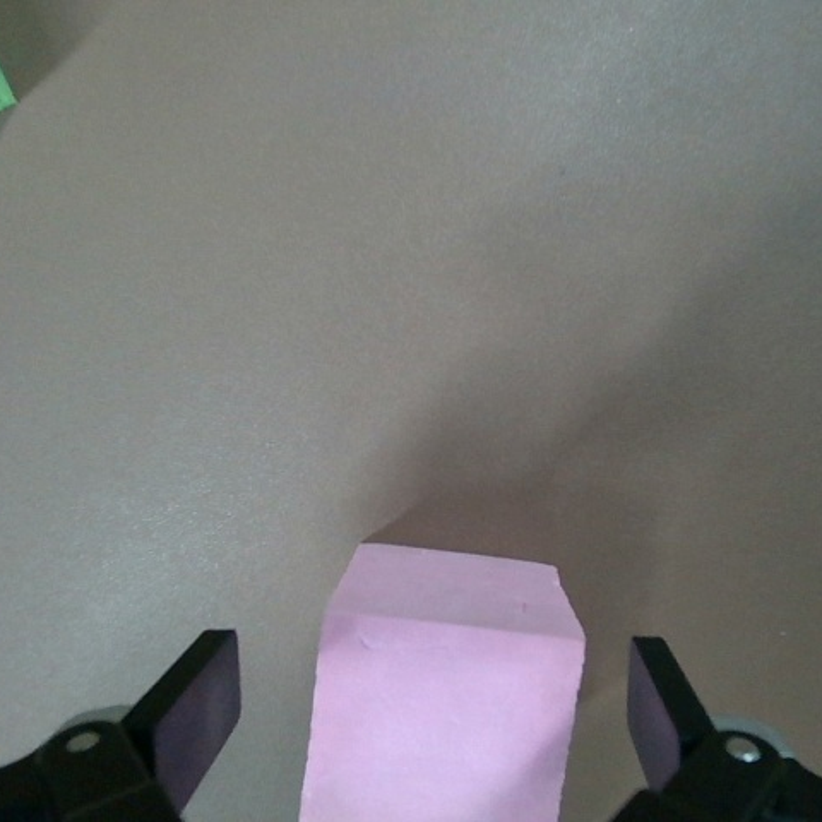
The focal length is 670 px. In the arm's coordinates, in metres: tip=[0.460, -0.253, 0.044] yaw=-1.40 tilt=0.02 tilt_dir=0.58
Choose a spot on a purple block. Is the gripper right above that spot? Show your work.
Purple block: at (454, 651)
Where the gripper would land: (434, 669)
Offset right in the image ≈ 0.005 m
Offset up in the image ≈ 0.008 m
Image right, in the arm's axes = (cos(yaw), sin(yaw)) = (cos(-1.40), sin(-1.40)) = (0.170, -0.985)
Image up, in the arm's axes = (-sin(yaw), cos(yaw)) = (0.985, 0.170)
Move = offset right × image right + offset up × image up = 0.005 × (0.170, -0.985) + 0.008 × (0.985, 0.170) = (0.009, -0.004) m
Target = tip + move = (0.460, -0.253) + (0.009, -0.004) = (0.469, -0.257) m
Length of the move = √(0.009² + (-0.004)²) = 0.010 m
Lined up (within 0.02 m)? 0.010 < 0.02, so yes
